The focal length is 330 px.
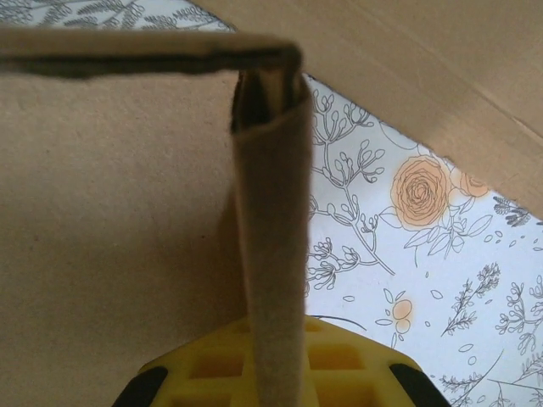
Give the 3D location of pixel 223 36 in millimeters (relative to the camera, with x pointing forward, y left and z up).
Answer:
(134, 21, 68)

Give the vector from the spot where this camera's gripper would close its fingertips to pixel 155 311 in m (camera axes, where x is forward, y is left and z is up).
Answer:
(0.046, 0.051, -0.010)

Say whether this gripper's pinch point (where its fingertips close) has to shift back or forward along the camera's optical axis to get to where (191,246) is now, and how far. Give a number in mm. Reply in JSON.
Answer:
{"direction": "forward", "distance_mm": 47}

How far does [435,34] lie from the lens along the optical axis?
0.16 metres

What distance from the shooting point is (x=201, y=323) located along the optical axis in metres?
0.14

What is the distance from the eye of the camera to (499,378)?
0.701 ft

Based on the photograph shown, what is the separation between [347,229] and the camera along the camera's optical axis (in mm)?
164

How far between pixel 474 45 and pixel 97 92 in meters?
0.18

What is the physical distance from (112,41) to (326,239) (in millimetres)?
122

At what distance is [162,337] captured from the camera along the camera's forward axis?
0.14 m

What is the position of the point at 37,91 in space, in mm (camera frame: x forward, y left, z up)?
(117, 85, 40)

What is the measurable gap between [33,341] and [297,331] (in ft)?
0.37

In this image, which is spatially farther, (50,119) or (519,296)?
(519,296)

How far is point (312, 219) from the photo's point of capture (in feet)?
0.52

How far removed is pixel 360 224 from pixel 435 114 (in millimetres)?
69

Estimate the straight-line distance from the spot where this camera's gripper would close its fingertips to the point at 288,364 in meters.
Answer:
0.03

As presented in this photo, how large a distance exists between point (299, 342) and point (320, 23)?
0.431ft

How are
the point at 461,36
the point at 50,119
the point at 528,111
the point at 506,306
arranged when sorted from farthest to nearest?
the point at 506,306 > the point at 528,111 > the point at 461,36 > the point at 50,119

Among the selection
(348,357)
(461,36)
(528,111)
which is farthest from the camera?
(528,111)

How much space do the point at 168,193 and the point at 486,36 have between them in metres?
0.18

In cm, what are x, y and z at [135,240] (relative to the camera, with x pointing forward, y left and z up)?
(13.3, 5.6, -1.5)

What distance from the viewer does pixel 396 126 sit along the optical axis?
0.542 feet

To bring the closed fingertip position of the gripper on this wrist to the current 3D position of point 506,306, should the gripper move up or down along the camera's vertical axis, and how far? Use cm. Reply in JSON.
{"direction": "down", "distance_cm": 3.0}

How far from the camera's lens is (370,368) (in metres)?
0.06

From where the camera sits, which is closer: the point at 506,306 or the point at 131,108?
the point at 131,108

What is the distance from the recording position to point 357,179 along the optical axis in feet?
0.53
